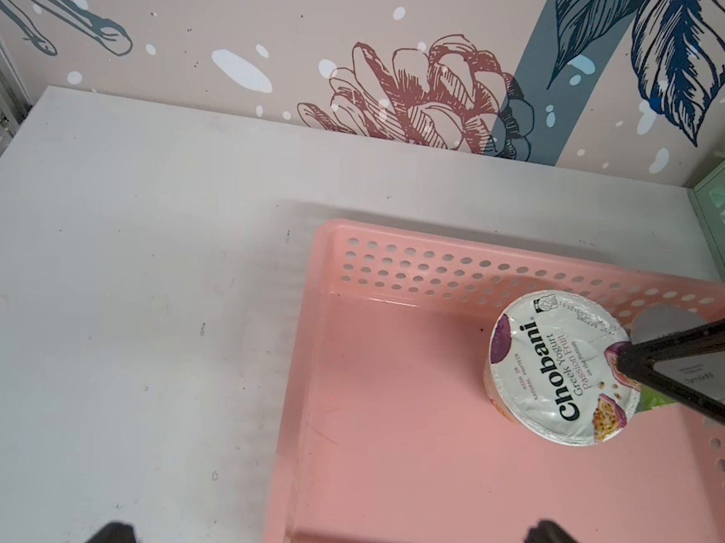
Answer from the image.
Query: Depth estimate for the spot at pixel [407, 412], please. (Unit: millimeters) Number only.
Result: 327
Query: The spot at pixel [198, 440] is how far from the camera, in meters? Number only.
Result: 0.294
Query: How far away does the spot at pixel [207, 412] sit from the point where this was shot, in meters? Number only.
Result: 0.306
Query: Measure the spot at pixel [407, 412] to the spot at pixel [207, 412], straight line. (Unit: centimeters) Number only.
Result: 15.4
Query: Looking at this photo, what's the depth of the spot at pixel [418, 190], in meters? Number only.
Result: 0.461
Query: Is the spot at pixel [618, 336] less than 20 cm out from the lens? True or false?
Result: false
